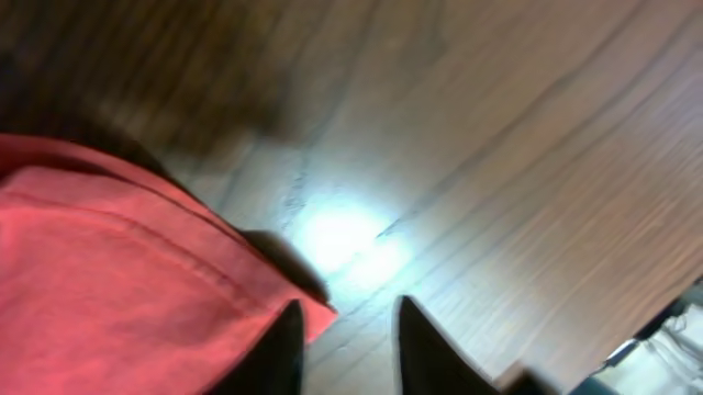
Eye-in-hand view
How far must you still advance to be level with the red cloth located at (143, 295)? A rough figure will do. 3 cm
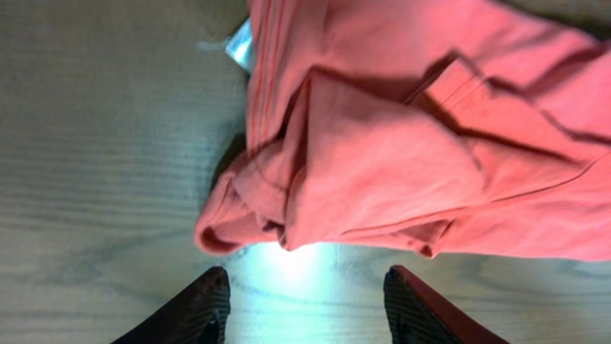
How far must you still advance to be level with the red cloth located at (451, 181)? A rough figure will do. 9 cm
